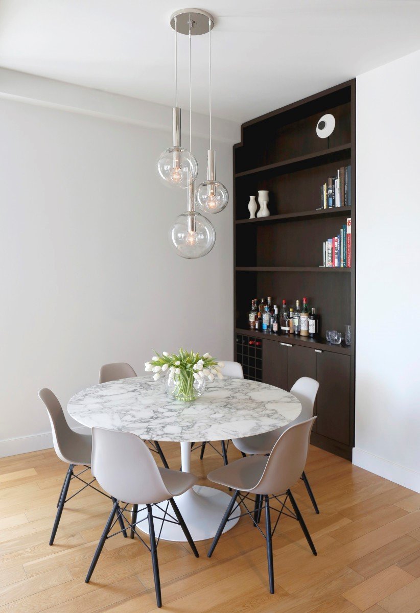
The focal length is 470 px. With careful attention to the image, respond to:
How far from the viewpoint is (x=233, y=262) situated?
4.76 m

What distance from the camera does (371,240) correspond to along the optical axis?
3332 millimetres

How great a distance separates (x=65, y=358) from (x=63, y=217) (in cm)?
114

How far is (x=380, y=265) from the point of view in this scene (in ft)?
10.7

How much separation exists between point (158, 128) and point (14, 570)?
343 centimetres

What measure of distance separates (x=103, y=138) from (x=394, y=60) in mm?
2261

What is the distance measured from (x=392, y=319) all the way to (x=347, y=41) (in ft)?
5.84

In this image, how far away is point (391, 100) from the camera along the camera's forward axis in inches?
124

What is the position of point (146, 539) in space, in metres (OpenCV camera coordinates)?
(-0.35, 1.27, 2.55)

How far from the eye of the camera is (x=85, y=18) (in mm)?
2557

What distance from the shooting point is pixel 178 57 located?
3.05 m

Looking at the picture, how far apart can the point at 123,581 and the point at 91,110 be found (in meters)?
3.24

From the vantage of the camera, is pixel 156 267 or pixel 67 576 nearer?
pixel 67 576

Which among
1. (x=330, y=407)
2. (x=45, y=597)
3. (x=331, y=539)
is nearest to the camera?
(x=45, y=597)

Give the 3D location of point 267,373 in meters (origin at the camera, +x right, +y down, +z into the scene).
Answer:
(0.52, 0.61, 4.28)

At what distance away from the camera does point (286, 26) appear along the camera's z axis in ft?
8.73

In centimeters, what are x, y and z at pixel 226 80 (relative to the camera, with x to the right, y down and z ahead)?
(12, -165, 343)

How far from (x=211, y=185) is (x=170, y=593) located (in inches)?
78.4

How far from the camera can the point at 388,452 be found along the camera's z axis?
10.7 feet

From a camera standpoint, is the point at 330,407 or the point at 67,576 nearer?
the point at 67,576

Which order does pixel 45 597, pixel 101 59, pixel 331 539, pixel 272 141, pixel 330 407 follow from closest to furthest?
pixel 45 597
pixel 331 539
pixel 101 59
pixel 330 407
pixel 272 141

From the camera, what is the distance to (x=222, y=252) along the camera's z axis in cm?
468

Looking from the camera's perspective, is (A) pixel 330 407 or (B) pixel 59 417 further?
(A) pixel 330 407
